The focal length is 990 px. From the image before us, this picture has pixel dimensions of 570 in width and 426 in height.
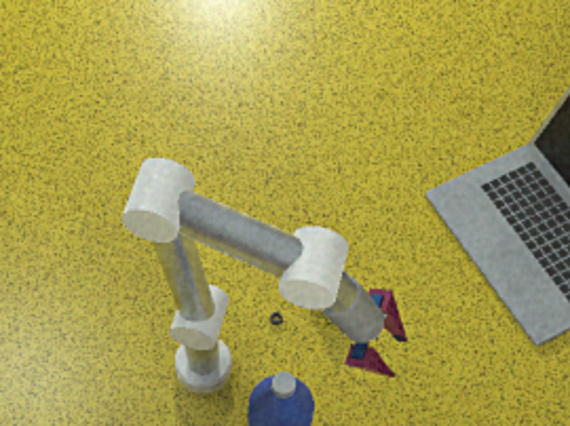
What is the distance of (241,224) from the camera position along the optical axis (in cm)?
115.9

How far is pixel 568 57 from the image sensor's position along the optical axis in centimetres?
195.5

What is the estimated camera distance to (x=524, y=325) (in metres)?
1.63

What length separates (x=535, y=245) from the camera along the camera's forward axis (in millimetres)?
1713

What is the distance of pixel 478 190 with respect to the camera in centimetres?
176.9
